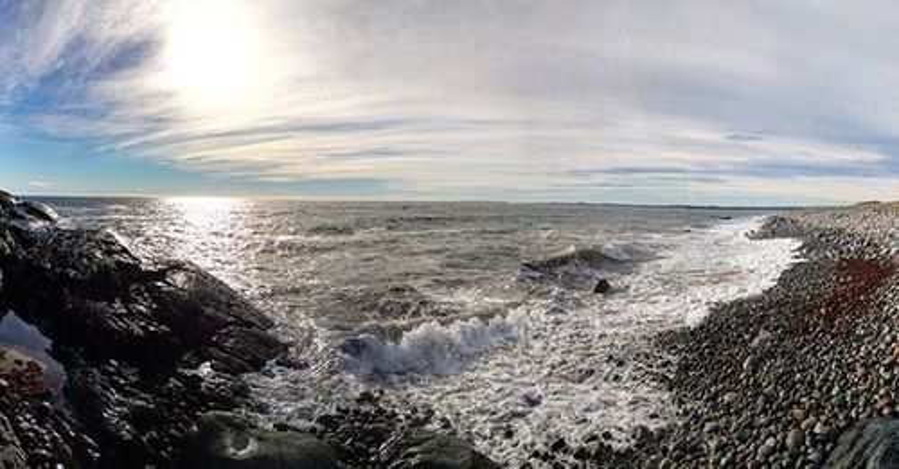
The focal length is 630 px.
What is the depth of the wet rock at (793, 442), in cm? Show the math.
Edge pixels: (794, 428), (794, 452)
Real size ≈ 30.2 cm
Size in pixels = 452 − 428 = 24 px
Depth = focal length × real size ÷ size in pixels = 630 × 30.2 ÷ 24 = 792.8 cm
